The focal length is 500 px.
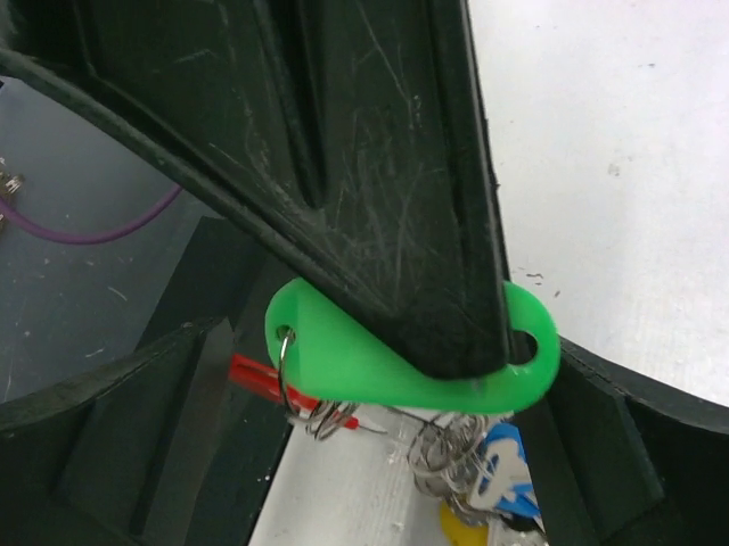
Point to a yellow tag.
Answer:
[458,529]

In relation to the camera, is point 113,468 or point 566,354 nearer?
point 113,468

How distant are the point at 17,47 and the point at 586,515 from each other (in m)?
0.121

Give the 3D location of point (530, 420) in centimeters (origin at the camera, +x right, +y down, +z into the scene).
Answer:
(4.3, 3.8, 12.6)

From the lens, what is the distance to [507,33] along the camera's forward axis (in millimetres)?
367

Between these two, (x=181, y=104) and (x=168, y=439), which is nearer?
(x=181, y=104)

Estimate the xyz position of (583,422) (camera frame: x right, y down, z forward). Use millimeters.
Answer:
(43, 29, 95)

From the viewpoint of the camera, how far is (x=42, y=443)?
0.221 feet

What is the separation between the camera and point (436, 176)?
0.066 metres

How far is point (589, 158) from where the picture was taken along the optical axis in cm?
30.0

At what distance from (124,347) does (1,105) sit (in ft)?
1.295

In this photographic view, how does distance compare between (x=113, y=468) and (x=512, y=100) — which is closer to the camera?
(x=113, y=468)

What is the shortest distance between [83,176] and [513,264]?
0.383m

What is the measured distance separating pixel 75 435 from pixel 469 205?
6.7 cm

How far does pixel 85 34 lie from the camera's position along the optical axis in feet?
0.237

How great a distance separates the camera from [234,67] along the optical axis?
0.224 feet

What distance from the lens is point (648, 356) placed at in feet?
0.795

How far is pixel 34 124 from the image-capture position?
20.20 inches
